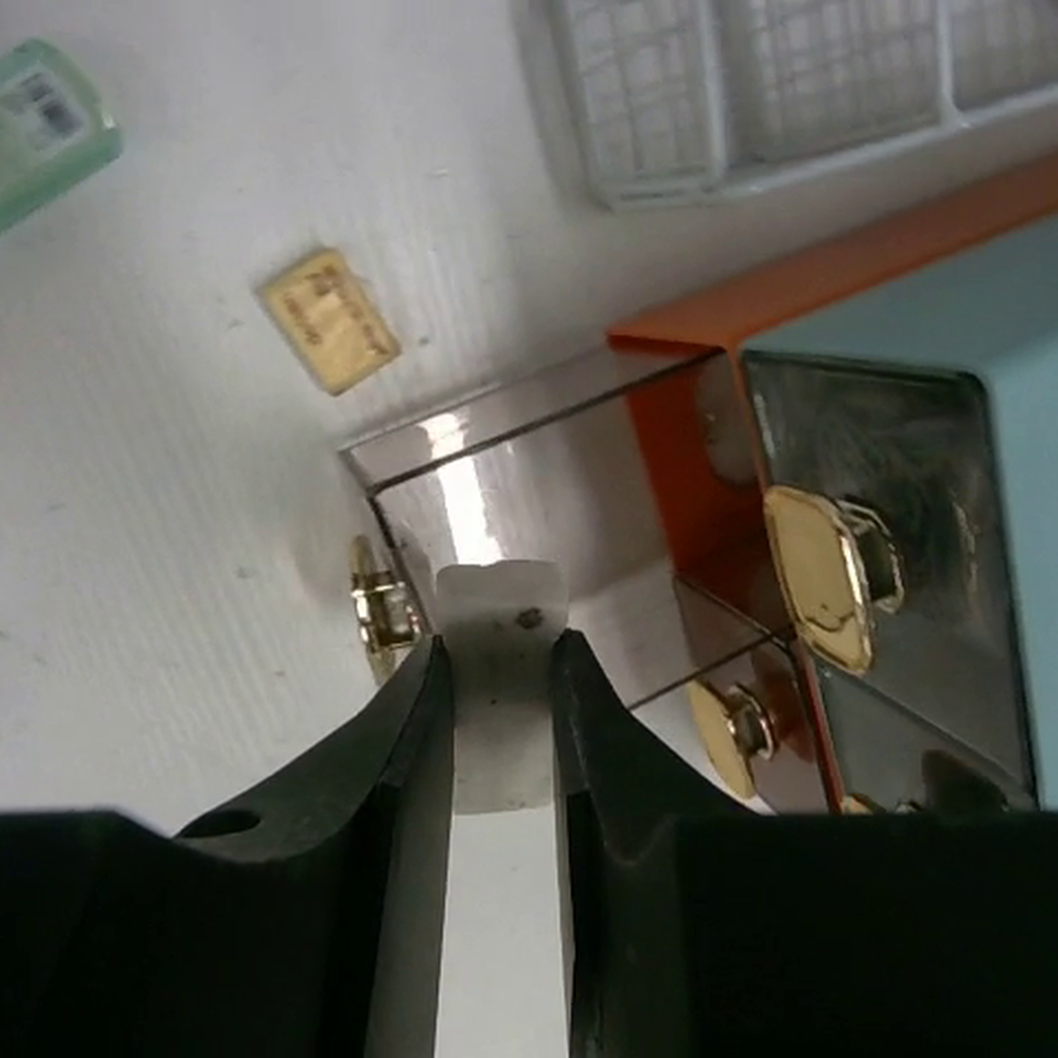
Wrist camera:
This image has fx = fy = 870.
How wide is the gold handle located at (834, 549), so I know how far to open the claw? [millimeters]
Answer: 24
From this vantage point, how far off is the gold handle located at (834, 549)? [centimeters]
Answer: 16.4
